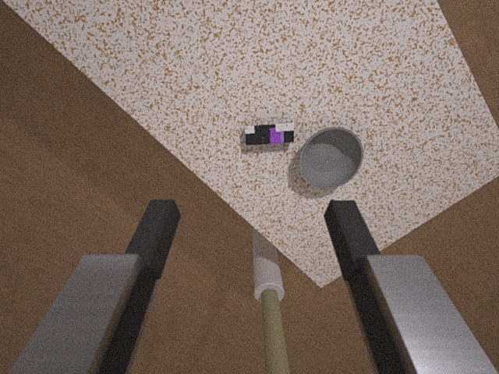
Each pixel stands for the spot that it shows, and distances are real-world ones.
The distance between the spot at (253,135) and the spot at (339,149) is 199mm.
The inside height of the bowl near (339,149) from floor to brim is 35mm.
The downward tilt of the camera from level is 69 degrees.
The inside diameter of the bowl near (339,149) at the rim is 126mm.
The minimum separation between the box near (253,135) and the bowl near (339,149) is 21mm.
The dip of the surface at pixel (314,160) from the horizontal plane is 0 degrees.
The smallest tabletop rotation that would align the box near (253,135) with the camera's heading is 86 degrees.
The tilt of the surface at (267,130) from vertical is 90 degrees.
